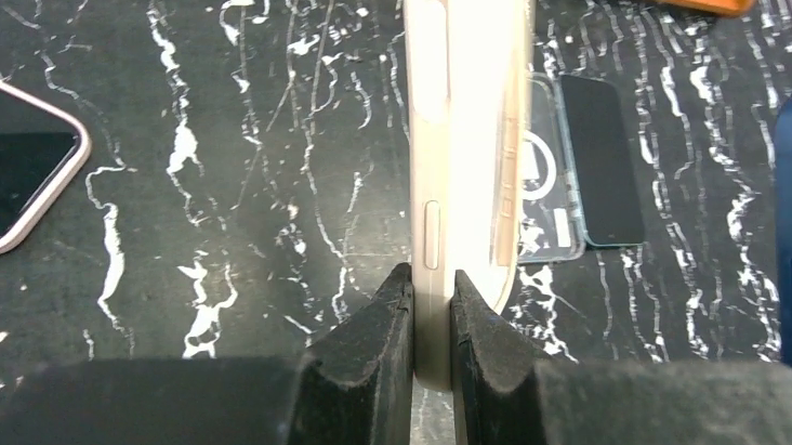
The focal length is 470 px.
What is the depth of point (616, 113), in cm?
41.1
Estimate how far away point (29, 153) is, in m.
0.220
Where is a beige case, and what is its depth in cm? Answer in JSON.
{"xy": [61, 178], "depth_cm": 22.3}
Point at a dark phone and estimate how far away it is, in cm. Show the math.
Location: (605, 178)
Endpoints: (589, 79), (616, 245)
Size in the image = sqrt((616 - 589)^2 + (245 - 79)^2) = 168 px
Real size: about 14.6 cm
Distance from the camera = focal length * real size / size in the image = 470 * 14.6 / 168 = 40.8 cm
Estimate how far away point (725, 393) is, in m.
0.033
